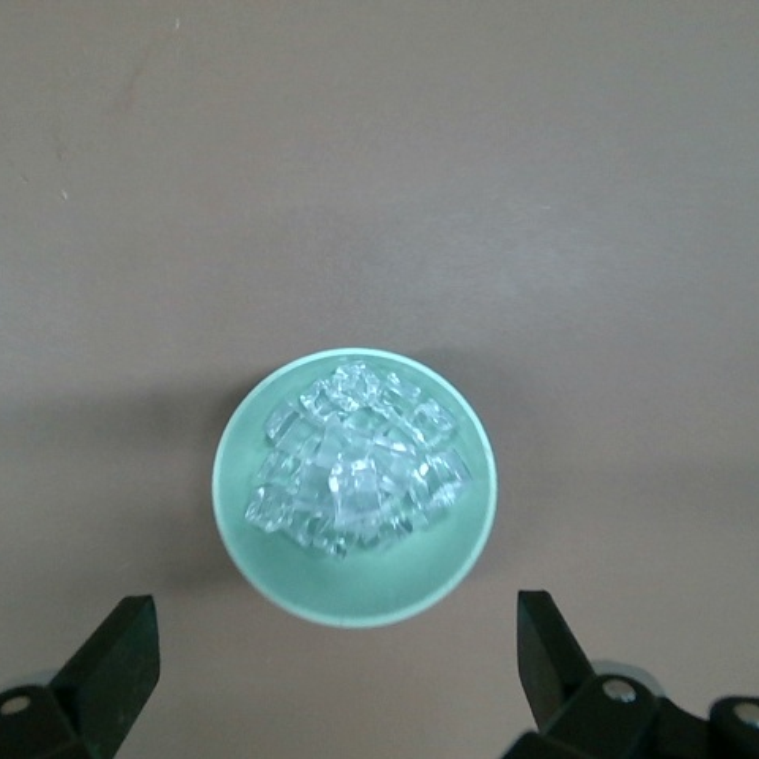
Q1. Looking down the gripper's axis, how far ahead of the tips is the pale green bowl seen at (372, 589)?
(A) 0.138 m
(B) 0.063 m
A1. (A)

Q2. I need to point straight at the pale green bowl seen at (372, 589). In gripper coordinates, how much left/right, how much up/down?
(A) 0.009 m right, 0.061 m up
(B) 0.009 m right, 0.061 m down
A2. (B)

